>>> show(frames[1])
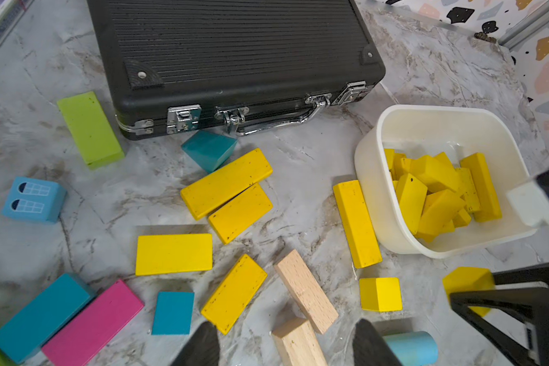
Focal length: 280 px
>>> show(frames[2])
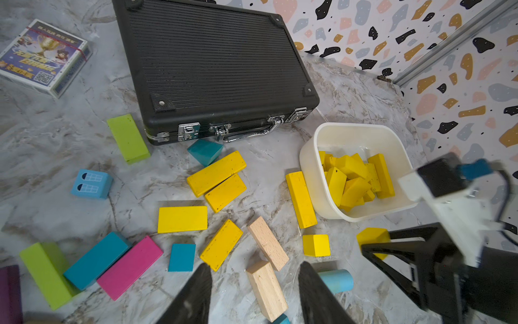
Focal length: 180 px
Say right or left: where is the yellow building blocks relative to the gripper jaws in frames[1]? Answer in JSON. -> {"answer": "right"}
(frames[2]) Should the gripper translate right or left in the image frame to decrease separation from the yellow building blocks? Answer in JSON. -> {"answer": "right"}
